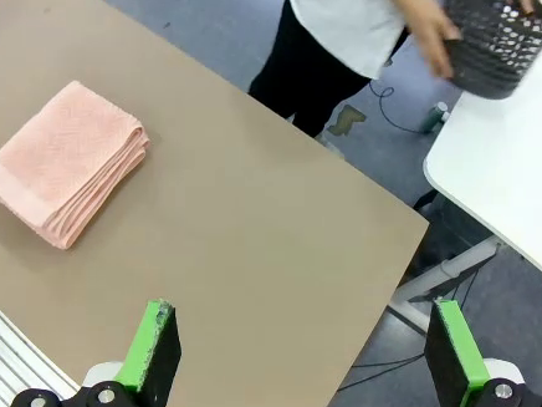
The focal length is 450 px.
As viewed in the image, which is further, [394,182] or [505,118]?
[394,182]

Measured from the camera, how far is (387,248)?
0.786 meters

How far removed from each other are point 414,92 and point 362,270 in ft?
5.326

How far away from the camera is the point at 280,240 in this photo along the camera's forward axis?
757mm

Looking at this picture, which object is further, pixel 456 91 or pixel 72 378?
pixel 456 91

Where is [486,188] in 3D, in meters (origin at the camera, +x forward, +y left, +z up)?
(0.891, -0.463, 0.031)

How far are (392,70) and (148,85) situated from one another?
1.636m

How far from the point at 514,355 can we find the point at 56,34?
1965 millimetres

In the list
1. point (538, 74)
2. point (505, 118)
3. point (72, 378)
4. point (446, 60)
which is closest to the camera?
point (72, 378)

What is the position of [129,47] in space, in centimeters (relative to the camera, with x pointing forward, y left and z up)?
(86.6, 29.5, 32.1)

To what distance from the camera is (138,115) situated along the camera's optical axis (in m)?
0.807

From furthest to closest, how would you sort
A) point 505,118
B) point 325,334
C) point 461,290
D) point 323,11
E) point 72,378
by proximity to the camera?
point 461,290 > point 505,118 > point 323,11 > point 325,334 > point 72,378

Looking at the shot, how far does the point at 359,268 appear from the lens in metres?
0.763

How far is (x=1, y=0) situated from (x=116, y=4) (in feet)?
4.201

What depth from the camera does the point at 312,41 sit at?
1.000 metres

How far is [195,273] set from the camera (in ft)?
2.335

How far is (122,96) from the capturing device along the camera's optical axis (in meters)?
0.817

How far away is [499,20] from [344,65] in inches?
15.47

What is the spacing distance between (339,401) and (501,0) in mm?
1367

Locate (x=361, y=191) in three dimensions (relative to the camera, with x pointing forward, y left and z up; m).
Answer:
(0.825, -0.167, 0.023)

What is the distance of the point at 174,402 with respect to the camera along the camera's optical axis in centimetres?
62.4

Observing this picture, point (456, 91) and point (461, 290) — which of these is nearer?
point (461, 290)

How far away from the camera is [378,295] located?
748mm
